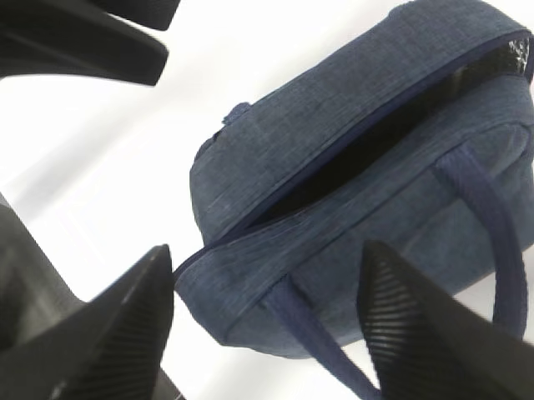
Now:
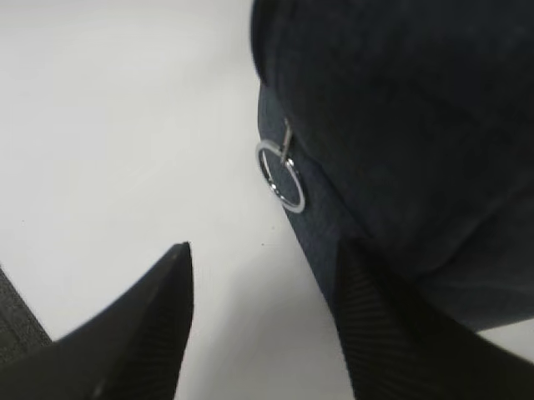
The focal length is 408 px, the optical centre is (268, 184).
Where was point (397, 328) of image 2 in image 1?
on the gripper
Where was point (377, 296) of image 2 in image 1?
on the gripper
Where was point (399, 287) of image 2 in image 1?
on the gripper
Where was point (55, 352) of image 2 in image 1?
on the gripper
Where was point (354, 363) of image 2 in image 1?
on the gripper
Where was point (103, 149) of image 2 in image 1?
hidden
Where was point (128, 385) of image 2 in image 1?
on the gripper
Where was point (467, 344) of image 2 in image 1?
on the gripper
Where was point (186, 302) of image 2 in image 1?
on the gripper
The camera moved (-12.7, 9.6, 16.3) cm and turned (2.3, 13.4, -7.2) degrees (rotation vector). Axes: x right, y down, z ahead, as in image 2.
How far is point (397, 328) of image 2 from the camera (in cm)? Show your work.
In image 1: it moves with the camera, so can't triangulate
Depth ≈ 7.6 cm
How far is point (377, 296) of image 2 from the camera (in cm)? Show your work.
In image 1: it moves with the camera, so can't triangulate
Depth ≈ 8.8 cm
